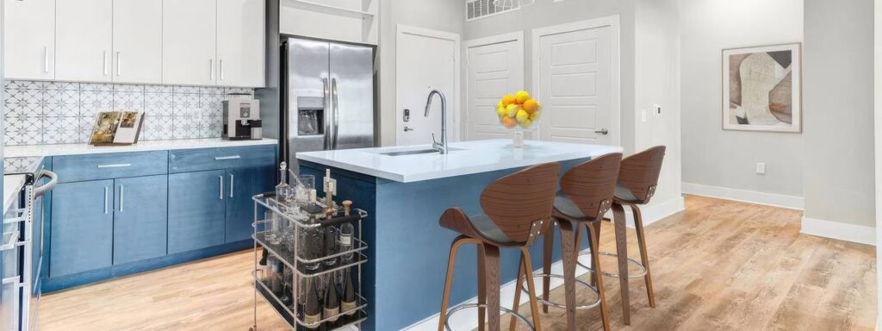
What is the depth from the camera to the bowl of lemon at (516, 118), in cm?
299.0
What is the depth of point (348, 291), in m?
2.139
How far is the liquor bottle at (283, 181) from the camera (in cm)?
223.8
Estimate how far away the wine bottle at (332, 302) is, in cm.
208.2
